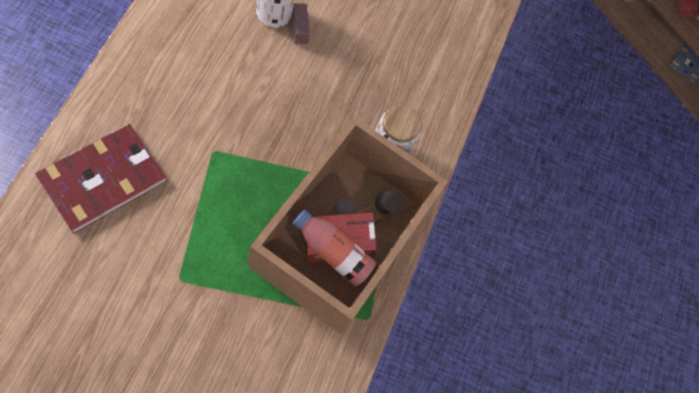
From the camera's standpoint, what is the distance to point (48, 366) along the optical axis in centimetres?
119.7

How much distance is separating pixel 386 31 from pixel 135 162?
572 mm

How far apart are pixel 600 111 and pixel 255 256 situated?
5.242ft

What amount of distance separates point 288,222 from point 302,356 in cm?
23.3

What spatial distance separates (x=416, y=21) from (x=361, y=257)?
0.587 meters

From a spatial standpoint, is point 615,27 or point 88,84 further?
point 615,27

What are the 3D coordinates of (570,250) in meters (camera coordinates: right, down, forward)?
(0.661, 0.162, 2.242)

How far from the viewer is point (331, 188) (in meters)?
1.385

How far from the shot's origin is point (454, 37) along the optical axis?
5.110 feet

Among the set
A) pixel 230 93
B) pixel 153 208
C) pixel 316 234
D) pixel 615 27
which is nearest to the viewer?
pixel 316 234

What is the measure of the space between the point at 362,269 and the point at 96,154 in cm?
51.5

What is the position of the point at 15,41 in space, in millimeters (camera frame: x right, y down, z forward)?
(-972, -450, 2181)

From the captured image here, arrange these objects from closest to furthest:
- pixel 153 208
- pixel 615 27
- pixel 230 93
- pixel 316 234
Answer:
1. pixel 316 234
2. pixel 153 208
3. pixel 230 93
4. pixel 615 27

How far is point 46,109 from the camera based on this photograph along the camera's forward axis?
2.123 m

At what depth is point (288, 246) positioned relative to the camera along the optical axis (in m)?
1.331

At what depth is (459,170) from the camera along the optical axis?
7.465 feet

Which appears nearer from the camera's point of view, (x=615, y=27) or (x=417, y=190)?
(x=417, y=190)

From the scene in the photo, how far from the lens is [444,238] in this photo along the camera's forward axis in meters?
2.187

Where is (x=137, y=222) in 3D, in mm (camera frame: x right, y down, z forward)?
(-368, 45, 1305)

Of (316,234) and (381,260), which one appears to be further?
(381,260)

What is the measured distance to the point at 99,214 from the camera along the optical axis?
128.0cm

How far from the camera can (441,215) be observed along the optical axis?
2212mm

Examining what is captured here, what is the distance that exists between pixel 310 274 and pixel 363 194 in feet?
0.606
